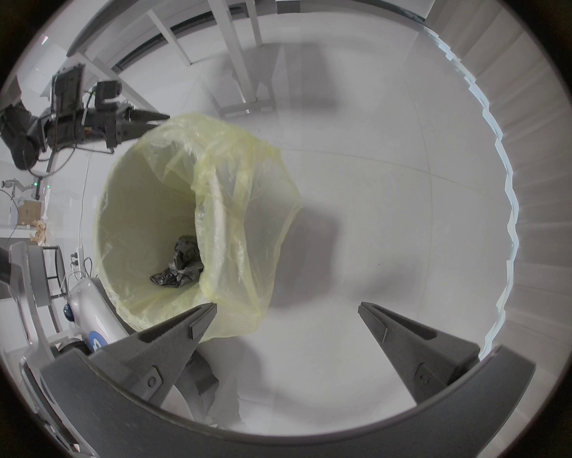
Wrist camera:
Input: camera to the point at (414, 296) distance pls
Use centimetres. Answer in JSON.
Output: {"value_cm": 32.2}
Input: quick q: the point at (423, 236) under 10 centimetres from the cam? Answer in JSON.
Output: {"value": false}
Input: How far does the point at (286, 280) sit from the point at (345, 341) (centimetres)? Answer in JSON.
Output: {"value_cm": 23.4}
